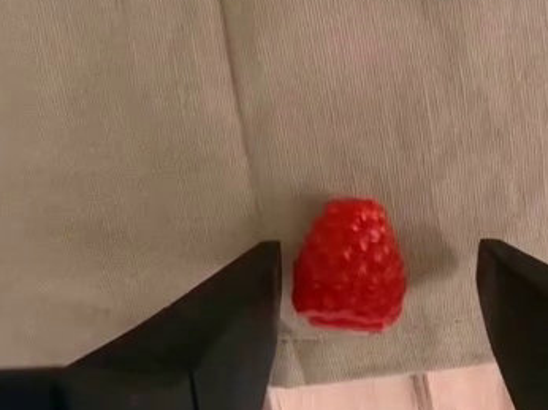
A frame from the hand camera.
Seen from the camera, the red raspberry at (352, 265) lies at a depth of 4.1 in.
